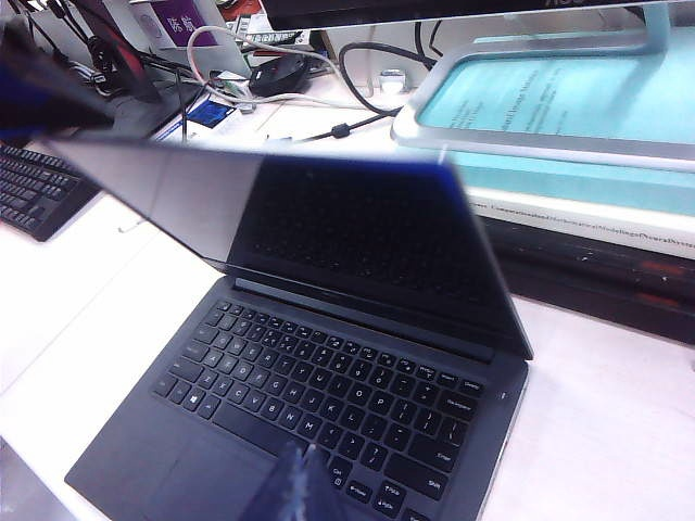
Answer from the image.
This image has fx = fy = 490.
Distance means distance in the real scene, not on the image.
dist the point at (679, 167) to the point at (280, 300) - 327 millimetres
the point at (527, 264) depth estimate - 387 millimetres
black keyboard pixel - (34, 183)
